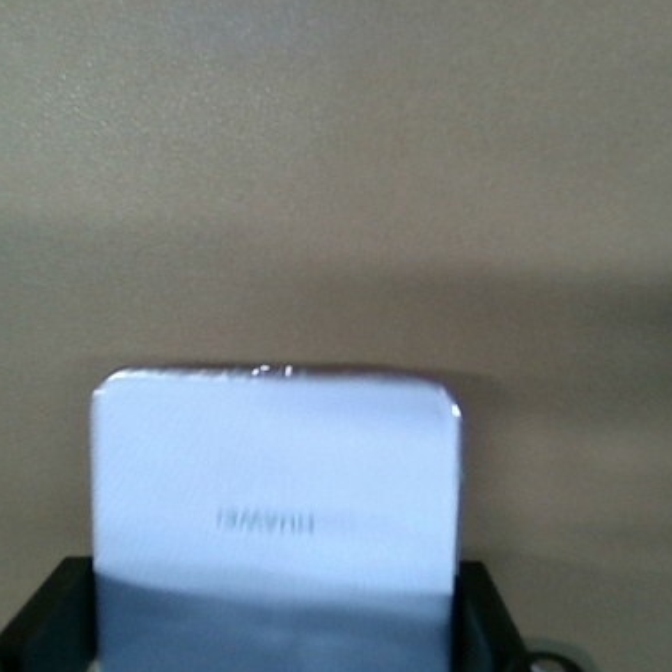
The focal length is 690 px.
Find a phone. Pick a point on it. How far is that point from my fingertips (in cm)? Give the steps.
Where the fingertips would meet: pixel (280, 585), depth ≈ 16.4 cm
Phone: pixel (275, 506), depth ≈ 13.1 cm
Ahead = object depth − fingertip depth = 13.1 − 16.4 = -3.3 cm
Right of the fingertips ≈ 0.1 cm
Down from the fingertips ≈ -2.7 cm
Distance = √(ahead² + right² + down²) = √((-3.3)² + 0.1² + (-2.7)²) = 4.3 cm
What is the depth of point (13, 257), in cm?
15.8
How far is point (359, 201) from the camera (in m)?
0.145
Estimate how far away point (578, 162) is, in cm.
13.8
